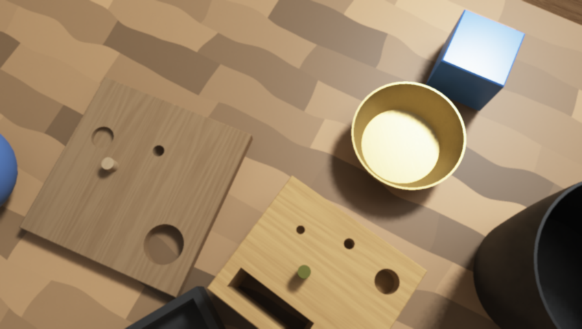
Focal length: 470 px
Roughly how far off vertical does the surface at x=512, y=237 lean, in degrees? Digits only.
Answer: 3
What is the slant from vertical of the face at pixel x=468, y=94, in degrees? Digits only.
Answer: 0
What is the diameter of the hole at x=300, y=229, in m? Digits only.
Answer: 0.005
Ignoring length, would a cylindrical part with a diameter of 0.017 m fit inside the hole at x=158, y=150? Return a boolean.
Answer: false
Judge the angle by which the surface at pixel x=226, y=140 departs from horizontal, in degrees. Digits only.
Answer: 0
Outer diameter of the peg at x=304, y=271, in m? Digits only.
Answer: 0.007
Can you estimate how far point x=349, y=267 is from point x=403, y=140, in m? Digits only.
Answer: 0.109
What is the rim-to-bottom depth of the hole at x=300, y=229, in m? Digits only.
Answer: 0.006
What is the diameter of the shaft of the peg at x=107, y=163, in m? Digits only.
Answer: 0.008
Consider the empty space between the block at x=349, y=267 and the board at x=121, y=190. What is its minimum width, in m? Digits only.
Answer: 0.022
